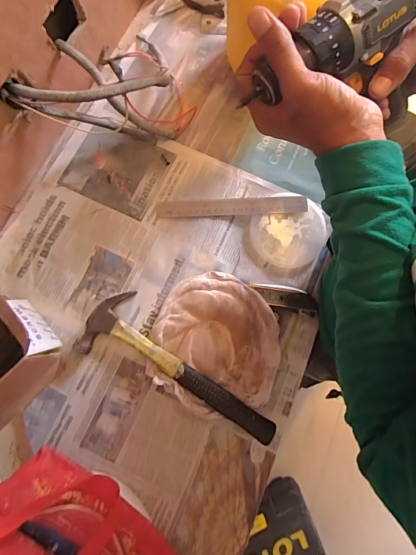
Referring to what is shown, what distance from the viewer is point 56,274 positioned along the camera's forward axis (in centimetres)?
55.1

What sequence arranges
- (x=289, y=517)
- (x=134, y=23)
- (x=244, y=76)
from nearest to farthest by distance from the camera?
(x=244, y=76)
(x=134, y=23)
(x=289, y=517)

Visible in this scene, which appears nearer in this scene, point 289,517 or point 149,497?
point 149,497

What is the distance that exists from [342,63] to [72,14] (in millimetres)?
439

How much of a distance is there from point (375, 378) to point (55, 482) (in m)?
0.38

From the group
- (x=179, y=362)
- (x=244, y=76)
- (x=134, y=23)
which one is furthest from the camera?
(x=134, y=23)

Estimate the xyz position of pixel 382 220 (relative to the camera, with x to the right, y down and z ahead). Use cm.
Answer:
(13.2, -4.6, 24.1)

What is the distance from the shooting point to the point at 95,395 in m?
0.54

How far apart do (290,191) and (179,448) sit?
0.41 metres

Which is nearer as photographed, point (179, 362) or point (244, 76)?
point (244, 76)

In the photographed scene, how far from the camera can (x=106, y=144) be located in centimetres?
55.3

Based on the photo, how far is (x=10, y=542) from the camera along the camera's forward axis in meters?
0.39

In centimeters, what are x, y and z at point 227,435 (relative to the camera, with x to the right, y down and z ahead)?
(3.5, 20.1, 53.0)

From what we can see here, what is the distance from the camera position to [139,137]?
553mm

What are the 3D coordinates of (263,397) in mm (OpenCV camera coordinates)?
(83, 151, 514)

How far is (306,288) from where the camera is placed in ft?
1.75

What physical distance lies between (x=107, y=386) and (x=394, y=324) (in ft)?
1.36

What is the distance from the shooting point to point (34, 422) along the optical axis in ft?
1.78

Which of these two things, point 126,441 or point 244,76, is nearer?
point 244,76

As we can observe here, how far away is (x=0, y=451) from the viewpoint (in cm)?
53.8

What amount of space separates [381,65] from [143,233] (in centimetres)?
40.1

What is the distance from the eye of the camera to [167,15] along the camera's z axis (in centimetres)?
56.3

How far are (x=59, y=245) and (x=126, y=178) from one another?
144 mm
